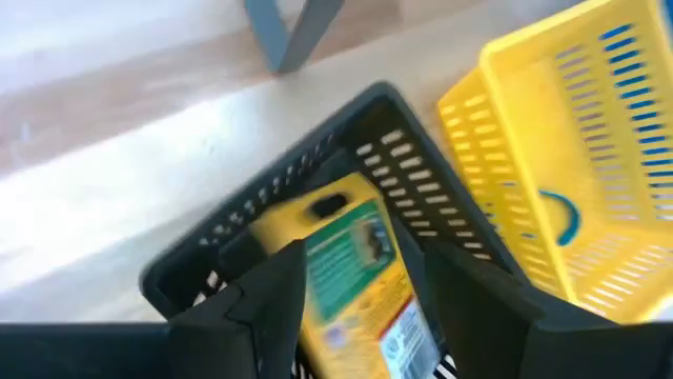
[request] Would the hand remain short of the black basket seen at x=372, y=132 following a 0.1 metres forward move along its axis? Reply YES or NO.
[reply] NO.
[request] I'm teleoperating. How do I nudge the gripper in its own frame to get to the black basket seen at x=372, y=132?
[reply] The fingertips will meet the black basket seen at x=372, y=132 after a gripper-frame move of 0.4 centimetres to the right, 3.0 centimetres up and 5.0 centimetres forward.
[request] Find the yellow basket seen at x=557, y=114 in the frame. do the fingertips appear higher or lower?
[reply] The fingertips are lower in the frame.
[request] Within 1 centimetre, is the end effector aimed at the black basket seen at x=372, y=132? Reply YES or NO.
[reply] NO.
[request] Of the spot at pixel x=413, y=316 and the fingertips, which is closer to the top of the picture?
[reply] The fingertips are nearer the top of the picture than the spot at pixel x=413, y=316.
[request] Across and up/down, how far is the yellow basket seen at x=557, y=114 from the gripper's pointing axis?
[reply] Move the gripper 13.1 centimetres to the right and 2.8 centimetres up.
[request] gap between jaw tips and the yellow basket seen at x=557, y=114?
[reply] 18.5 centimetres from the fingertips.
